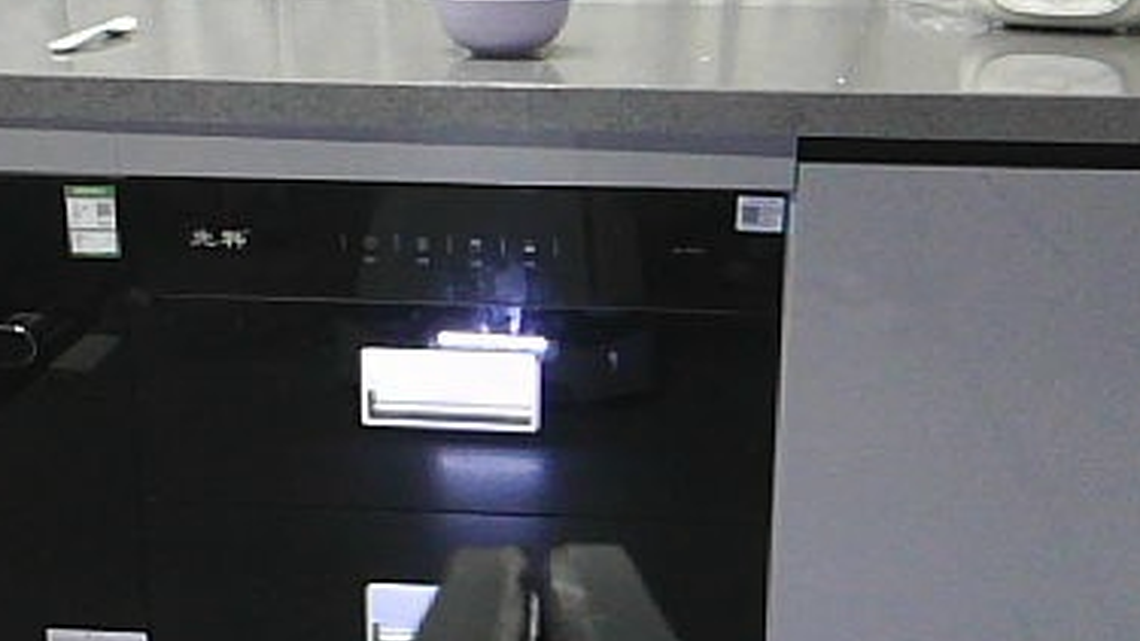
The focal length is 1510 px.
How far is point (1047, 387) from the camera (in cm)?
130.8
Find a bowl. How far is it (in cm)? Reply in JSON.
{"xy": [515, 19], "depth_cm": 135.8}
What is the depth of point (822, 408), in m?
1.334
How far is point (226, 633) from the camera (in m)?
1.457
